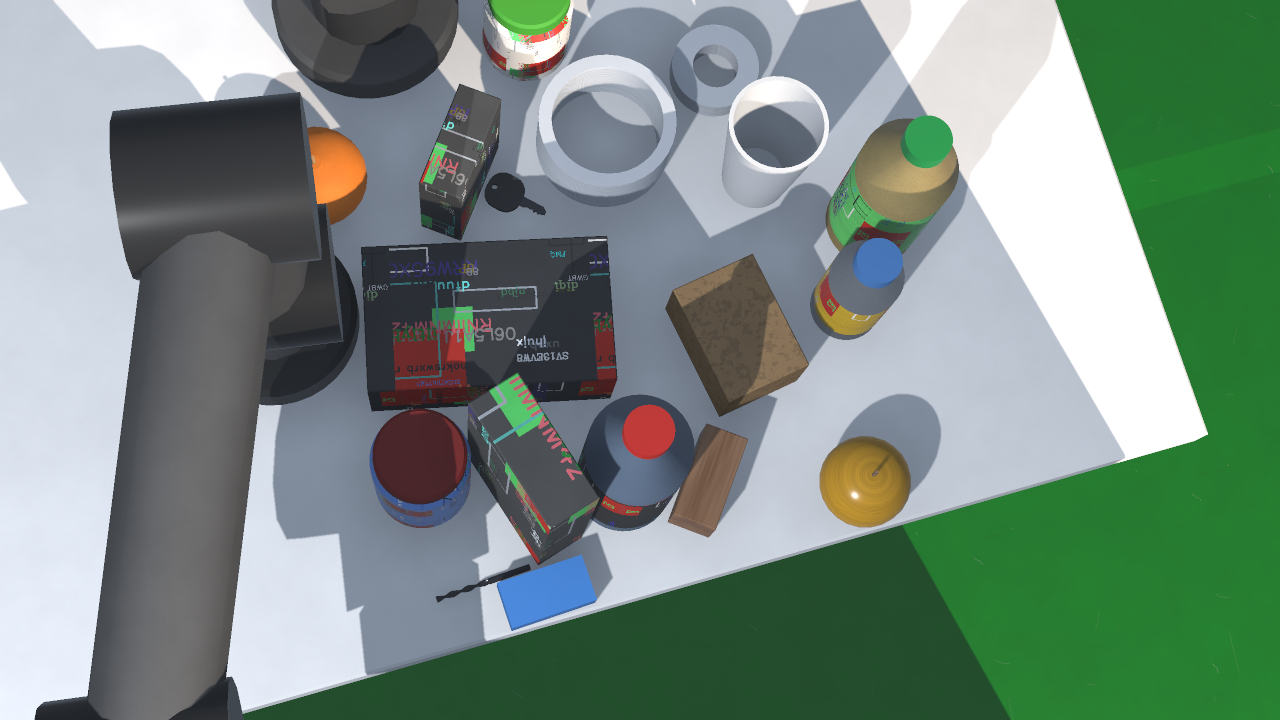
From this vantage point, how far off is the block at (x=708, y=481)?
approximately 1.29m
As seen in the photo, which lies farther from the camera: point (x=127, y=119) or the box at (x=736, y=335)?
the box at (x=736, y=335)
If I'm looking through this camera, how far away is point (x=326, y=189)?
approximately 1.30m
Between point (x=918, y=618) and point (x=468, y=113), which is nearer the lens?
point (x=468, y=113)
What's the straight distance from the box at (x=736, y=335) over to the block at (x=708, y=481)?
approximately 0.10m
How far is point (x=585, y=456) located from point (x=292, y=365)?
approximately 0.22m
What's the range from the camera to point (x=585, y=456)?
approximately 1.21m
